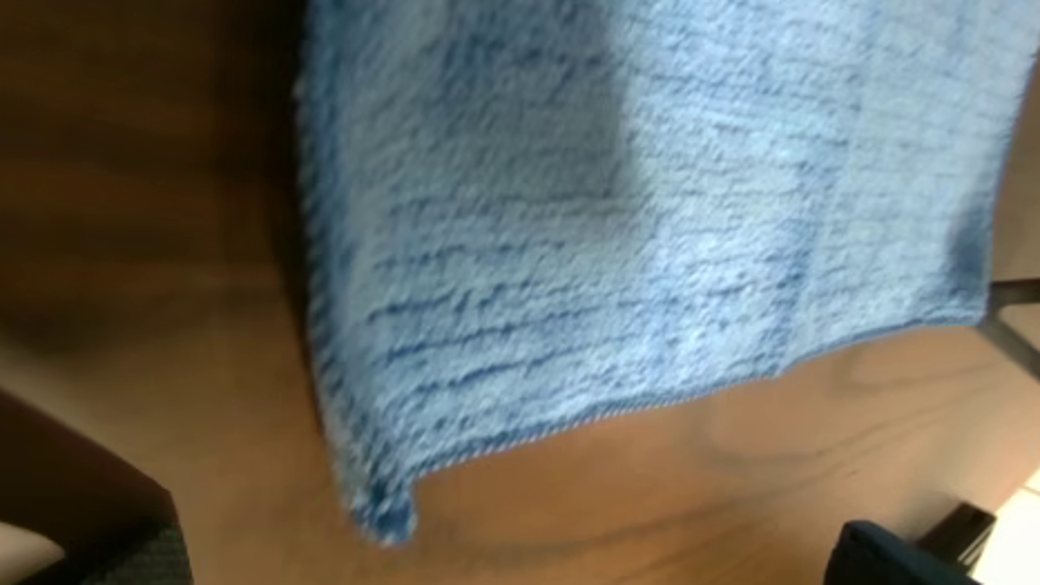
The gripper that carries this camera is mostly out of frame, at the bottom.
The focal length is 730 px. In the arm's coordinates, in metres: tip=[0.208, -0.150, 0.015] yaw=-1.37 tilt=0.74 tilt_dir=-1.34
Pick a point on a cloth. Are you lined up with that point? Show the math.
Cloth: at (659, 99)
Spot straight below the gripper: (381, 466)
Offset right in the image ≈ 0.064 m
Offset up in the image ≈ 0.048 m
Image right, in the arm's axes = (cos(yaw), sin(yaw)) = (cos(-1.37), sin(-1.37)) = (0.199, -0.980)
Image up, in the arm's axes = (-sin(yaw), cos(yaw)) = (0.980, 0.199)
Move = offset right × image right + offset up × image up = 0.064 × (0.199, -0.980) + 0.048 × (0.980, 0.199) = (0.060, -0.053) m
New position = tip + move = (0.208, -0.150) + (0.060, -0.053) = (0.268, -0.203) m
Length of the move = √(0.060² + (-0.053)²) = 0.080 m
Lined up (within 0.02 m)? 0.080 ≥ 0.02, so no
